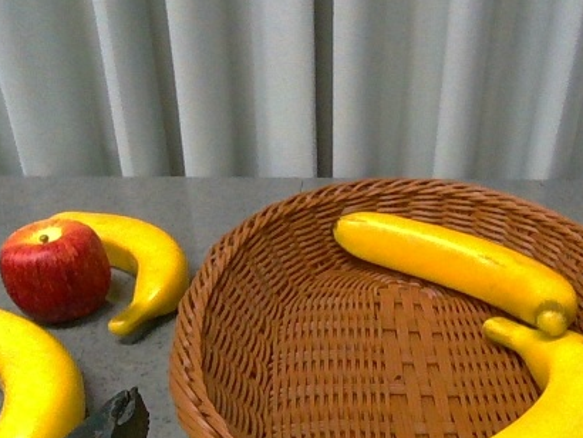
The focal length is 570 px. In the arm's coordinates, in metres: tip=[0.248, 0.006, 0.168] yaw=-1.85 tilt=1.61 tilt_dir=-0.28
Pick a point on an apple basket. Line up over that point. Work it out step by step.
Apple basket: pixel (332, 376)
Spot straight below the gripper: below the picture
Offset right in the picture ≈ 0.000 m
Offset up in the picture ≈ 0.190 m
Picture right, in the arm's axes = (cos(yaw), sin(yaw)) = (cos(-1.85), sin(-1.85)) = (-0.276, -0.961)
Picture up, in the arm's axes = (-sin(yaw), cos(yaw)) = (0.961, -0.276)
Move = offset right * picture right + offset up * picture up = 0.000 * (-0.276, -0.961) + 0.190 * (0.961, -0.276) = (0.183, -0.052) m
New position = tip + move = (0.248, 0.006) + (0.183, -0.052) = (0.431, -0.046) m
Length of the move = sqrt(0.183^2 + (-0.052)^2) = 0.190 m
Lined up before moving (within 0.02 m)? 0.190 >= 0.02, so no
